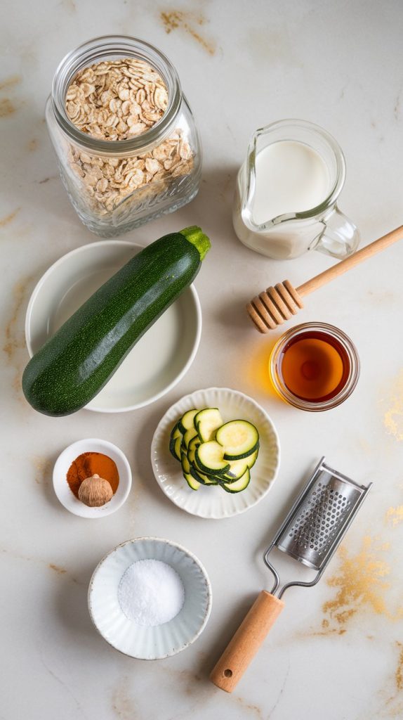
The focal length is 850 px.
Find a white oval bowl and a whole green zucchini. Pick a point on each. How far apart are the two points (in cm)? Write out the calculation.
White oval bowl: pixel (146, 354), depth ≈ 70.7 cm
Whole green zucchini: pixel (111, 323), depth ≈ 64.9 cm
Difference in the image plane ≈ 3.2 cm
Depth difference = 70.7 - 64.9 = 5.8 cm
Total distance = √(difference in the image plane² + depth difference²) = √(3.2² + 5.8²) = 6.6 cm
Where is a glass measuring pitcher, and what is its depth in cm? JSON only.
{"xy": [295, 193], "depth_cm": 65.7}
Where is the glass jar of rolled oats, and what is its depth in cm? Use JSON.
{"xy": [122, 133], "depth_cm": 60.3}
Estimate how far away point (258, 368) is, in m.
0.729
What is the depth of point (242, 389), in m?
0.728
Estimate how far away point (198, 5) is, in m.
0.721
